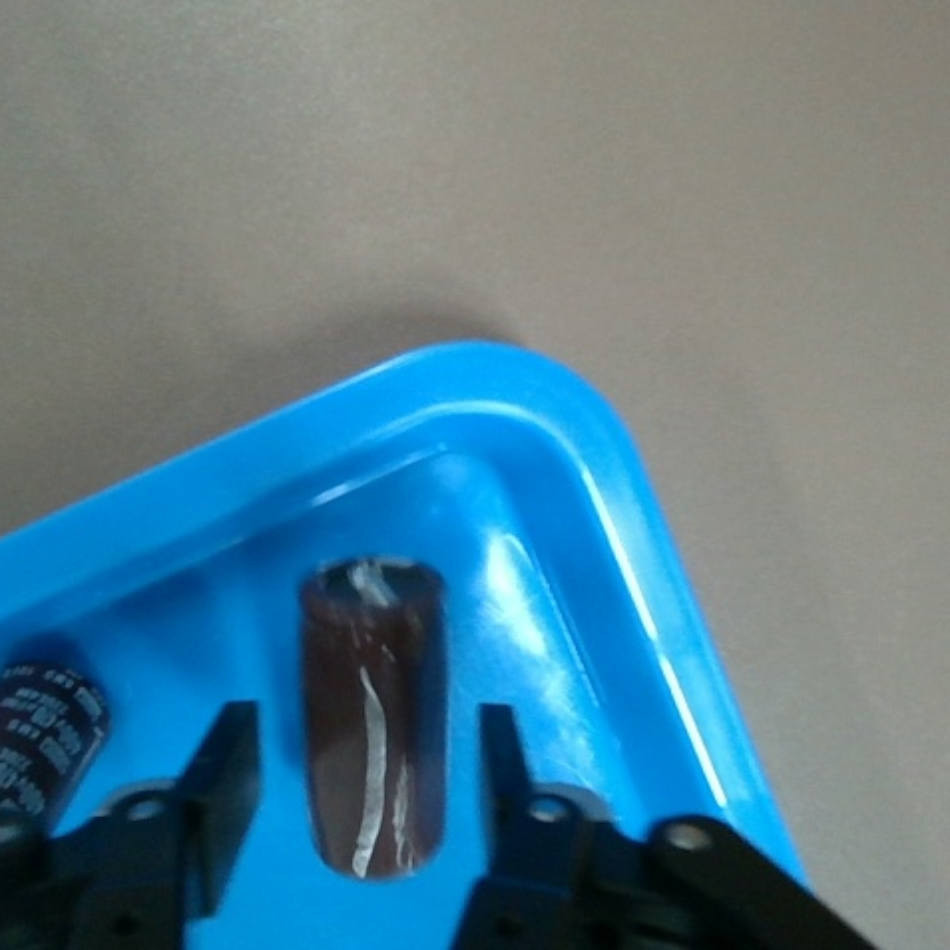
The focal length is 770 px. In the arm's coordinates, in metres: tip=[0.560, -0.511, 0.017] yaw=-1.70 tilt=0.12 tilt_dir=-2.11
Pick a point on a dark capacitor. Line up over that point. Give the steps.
Dark capacitor: pixel (369, 715)
Going straight down, the gripper lands at: (366, 772)
Error right in the image ≈ 0.000 m
Error up in the image ≈ 0.023 m
Image right, in the arm's axes = (cos(yaw), sin(yaw)) = (cos(-1.70), sin(-1.70)) = (-0.129, -0.992)
Image up, in the arm's axes = (-sin(yaw), cos(yaw)) = (0.992, -0.129)
Move = error right * image right + error up * image up = 0.000 * (-0.129, -0.992) + 0.023 * (0.992, -0.129) = (0.023, -0.003) m
Goal = tip + move = (0.560, -0.511) + (0.023, -0.003) = (0.583, -0.514) m
Distance to move = sqrt(0.023^2 + (-0.003)^2) = 0.023 m
Already lined up (within 0.02 m)? 0.023 >= 0.02, so no
